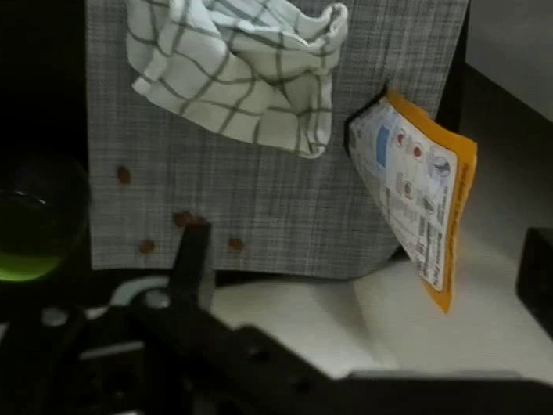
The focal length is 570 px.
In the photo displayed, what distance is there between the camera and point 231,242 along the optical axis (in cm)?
61.2

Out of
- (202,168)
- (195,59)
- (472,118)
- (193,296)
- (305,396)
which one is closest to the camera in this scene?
(305,396)

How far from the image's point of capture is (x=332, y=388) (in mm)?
85

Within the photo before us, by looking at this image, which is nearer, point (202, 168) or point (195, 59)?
point (195, 59)

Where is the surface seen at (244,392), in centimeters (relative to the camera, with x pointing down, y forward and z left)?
(2.7, 8.5, 0.5)

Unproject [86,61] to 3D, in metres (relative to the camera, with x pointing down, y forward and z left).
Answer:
(-0.126, 0.484, 0.164)

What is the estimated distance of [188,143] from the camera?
1.780ft

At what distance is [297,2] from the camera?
48.8 centimetres

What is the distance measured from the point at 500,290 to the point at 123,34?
469 millimetres

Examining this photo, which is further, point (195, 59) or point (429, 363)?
point (429, 363)

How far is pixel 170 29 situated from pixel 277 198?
23.9cm

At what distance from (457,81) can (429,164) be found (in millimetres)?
188

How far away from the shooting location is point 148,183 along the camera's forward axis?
0.56 m

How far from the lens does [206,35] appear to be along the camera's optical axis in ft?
1.32

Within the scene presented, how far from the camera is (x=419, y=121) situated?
43.1 cm

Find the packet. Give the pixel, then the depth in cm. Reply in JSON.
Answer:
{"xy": [417, 191], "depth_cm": 44.4}

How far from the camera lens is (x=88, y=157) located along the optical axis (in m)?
0.53

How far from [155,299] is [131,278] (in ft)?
1.72
